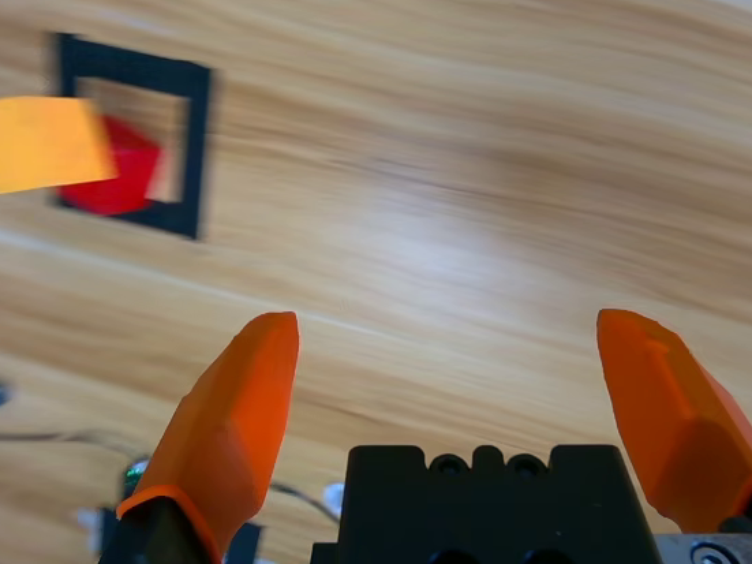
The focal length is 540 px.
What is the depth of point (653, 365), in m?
0.12
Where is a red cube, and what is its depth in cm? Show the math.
Pixel: (116, 195)
Opposite edges: (93, 212), (141, 134)
Size in pixels = √((141 − 93)² + (212 − 134)²) = 92 px
Physical size ≈ 5.2 cm
Depth = focal length × physical size ÷ size in pixels = 540 × 5.2 ÷ 92 = 30.5 cm
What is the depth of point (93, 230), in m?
0.34
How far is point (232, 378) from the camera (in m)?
0.11
